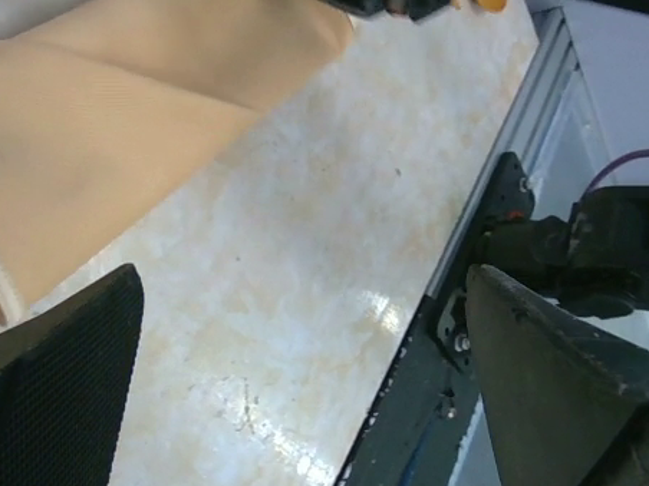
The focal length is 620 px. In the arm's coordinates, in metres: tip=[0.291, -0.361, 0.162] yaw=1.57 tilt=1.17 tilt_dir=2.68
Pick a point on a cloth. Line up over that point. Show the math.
Cloth: at (29, 136)
Spot straight below the gripper: (41, 271)
Error right in the picture ≈ -0.020 m
Error up in the picture ≈ 0.048 m
Picture right, in the arm's axes = (cos(yaw), sin(yaw)) = (cos(1.57), sin(1.57)) = (0.001, 1.000)
Picture up, in the arm's axes = (-sin(yaw), cos(yaw)) = (-1.000, 0.001)
Move = error right * picture right + error up * picture up = -0.020 * (0.001, 1.000) + 0.048 * (-1.000, 0.001) = (-0.048, -0.020) m
Goal = tip + move = (0.291, -0.361) + (-0.048, -0.020) = (0.243, -0.381) m
Length of the move = sqrt((-0.048)^2 + (-0.020)^2) = 0.052 m
Lined up before the move (within 0.02 m)? 0.052 >= 0.02, so no
